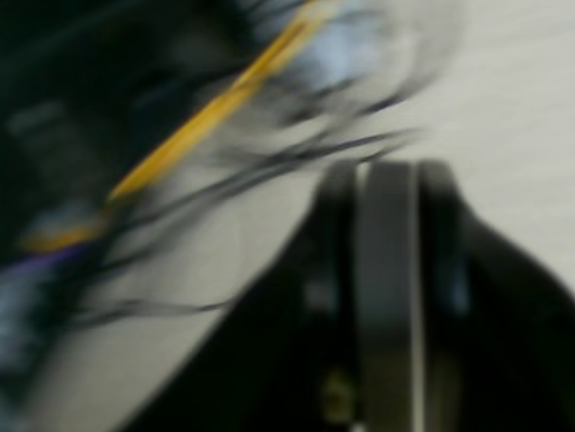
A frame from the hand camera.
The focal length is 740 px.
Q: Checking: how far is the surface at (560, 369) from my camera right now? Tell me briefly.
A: I'd say 6.8 centimeters.
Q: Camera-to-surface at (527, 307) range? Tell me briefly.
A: 7.8 centimeters.
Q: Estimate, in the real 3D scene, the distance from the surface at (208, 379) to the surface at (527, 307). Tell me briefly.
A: Straight line: 3.5 centimeters.
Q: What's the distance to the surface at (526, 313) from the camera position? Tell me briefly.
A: That's 7.7 centimeters.
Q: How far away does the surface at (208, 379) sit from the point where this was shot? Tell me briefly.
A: Somewhere near 7.5 centimeters.
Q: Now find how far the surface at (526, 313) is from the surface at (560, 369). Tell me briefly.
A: That's roughly 1.0 centimeters.
